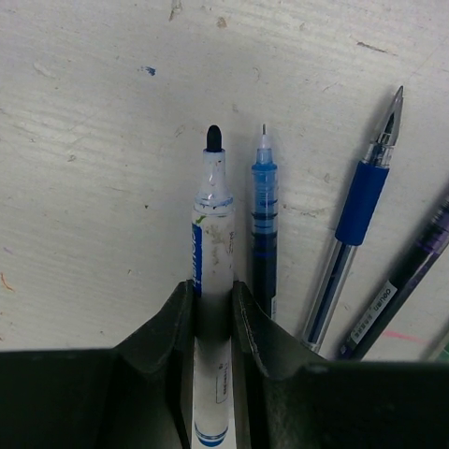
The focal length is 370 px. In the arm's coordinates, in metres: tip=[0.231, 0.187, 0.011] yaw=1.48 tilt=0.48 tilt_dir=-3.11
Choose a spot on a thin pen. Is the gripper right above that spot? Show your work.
Thin pen: at (369, 177)
Where the gripper would land: (212, 274)
Error right in the image ~ 0.053 m
Error up in the image ~ 0.043 m
Image right, in the arm's axes = (cos(yaw), sin(yaw)) = (cos(1.48), sin(1.48)) = (0.091, 0.996)
Image up, in the arm's axes = (-sin(yaw), cos(yaw)) = (-0.996, 0.091)
Move = error right * image right + error up * image up = 0.053 * (0.091, 0.996) + 0.043 * (-0.996, 0.091) = (-0.038, 0.057) m
New position = tip + move = (0.231, 0.187) + (-0.038, 0.057) = (0.193, 0.244) m
Distance to move = sqrt((-0.038)**2 + 0.057**2) = 0.069 m
Lined up (within 0.02 m)? 0.069 >= 0.02, so no
